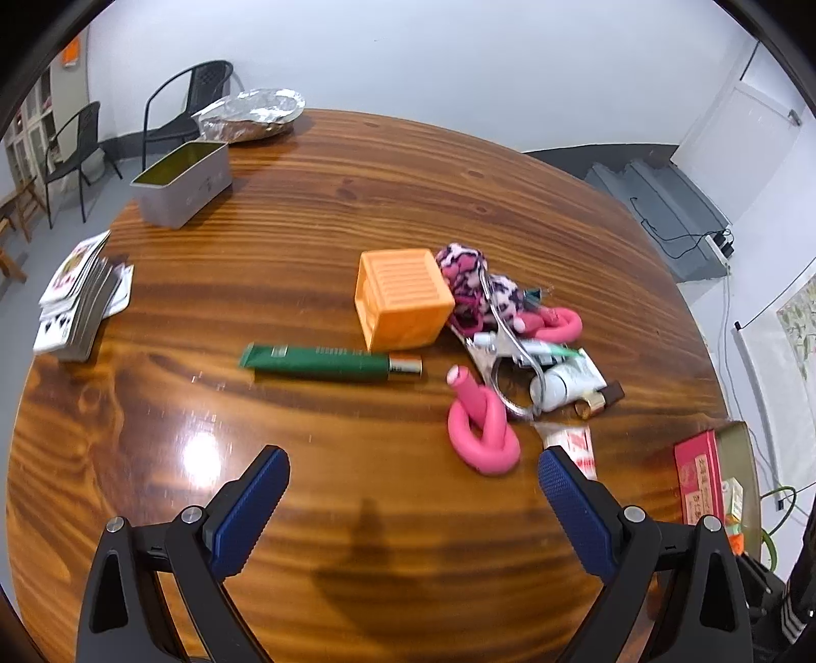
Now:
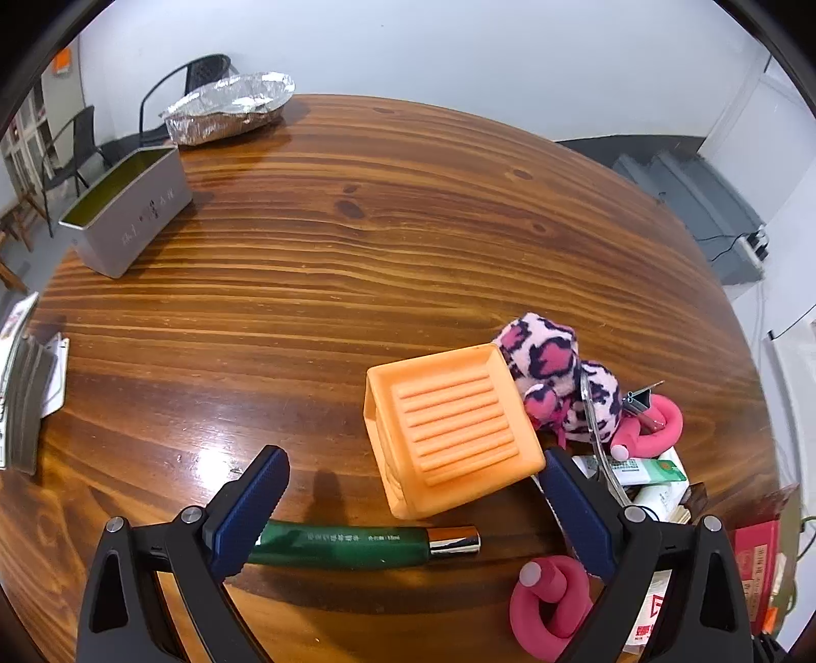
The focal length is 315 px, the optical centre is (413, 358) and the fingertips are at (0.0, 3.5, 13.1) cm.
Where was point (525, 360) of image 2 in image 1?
[448, 264]
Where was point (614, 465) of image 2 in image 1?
[517, 337]
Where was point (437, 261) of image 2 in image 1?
[403, 226]
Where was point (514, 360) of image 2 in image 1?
[442, 264]
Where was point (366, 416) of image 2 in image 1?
[356, 298]
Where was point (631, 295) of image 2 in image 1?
[556, 256]
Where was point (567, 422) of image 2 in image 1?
[480, 305]
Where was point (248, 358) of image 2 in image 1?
[280, 271]
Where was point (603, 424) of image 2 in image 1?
[504, 307]
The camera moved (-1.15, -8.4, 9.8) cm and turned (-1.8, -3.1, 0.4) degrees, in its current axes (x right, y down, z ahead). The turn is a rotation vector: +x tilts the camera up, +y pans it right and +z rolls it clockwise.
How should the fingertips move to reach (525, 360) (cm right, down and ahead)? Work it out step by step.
In image 1: (448, 264)
Lens distortion: small
With the camera's turn undone = (448, 264) rotated by (1.8, 3.1, -0.4) degrees = (465, 252)
Parallax in y = 252 - 360 = -108 px
Pixels from centre = 252 - 358 = -106 px
Depth = (focal length * move down - pixels from centre * move ahead) / parallax = (315 * (-8.4) - (-106) * 9.8) / (-108) = (-2646 - (-1038.8)) / (-108) = -1607.2 / (-108) = 14.9 cm
Right of the camera ~ 5.6 cm
Down from the camera ~ 0.1 cm
From the fingertips = (right, down, depth) - fingertips = (5.6, 0.1, 14.9) - (0.0, 3.5, 13.1) = (5.6, -3.4, 1.8) cm
Between the fingers? no
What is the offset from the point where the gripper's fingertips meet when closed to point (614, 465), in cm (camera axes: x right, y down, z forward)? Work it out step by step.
In image 1: (517, 337)
Lens distortion: too large to triangulate
Depth ~ 14.4 cm
Right of the camera ~ 11.4 cm
Down from the camera ~ 6.0 cm
From the fingertips = (right, down, depth) - fingertips = (11.4, 6.0, 14.4) - (0.0, 3.5, 13.1) = (11.4, 2.5, 1.3) cm
Between the fingers? no
